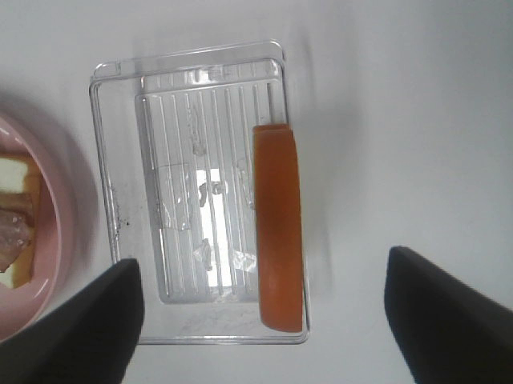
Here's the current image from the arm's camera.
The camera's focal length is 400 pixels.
Per the wrist feed, pointing the jaws at the round pink plate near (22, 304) needs a move down.
Relative to my fingers, the round pink plate is on my left.
Ignoring sideways offset, the round pink plate is ahead of the fingertips along the tool axis by 18.8 centimeters.
